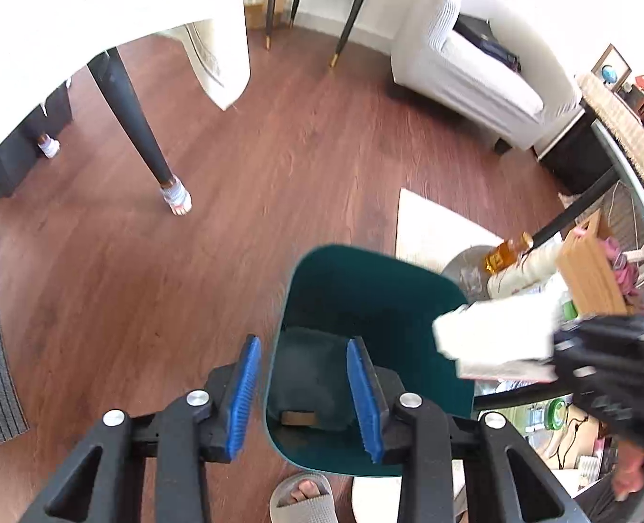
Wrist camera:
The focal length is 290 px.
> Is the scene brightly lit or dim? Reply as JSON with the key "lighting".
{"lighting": "bright"}
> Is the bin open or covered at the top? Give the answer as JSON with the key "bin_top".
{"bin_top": "open"}
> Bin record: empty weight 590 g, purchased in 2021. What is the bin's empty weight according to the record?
The bin's empty weight is 590 g.
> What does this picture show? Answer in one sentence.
A gripper with blue-padded jaws is held over a dark teal bin on a reddish-brown wood-look floor, with a white armchair, furniture legs and a cluttered group of household items around it.
> Depth of the sofa @ (463, 73) from the viewer? No need to be exact.
78 centimeters
> Is the gap between the camera and pixel (236, 179) smaller than 100 centimeters? Answer yes or no.
Yes
> Tell me how far into the scene the dark teal trash bin @ (383, 282) sits, measured from the camera. No need to be exact.
35 centimeters
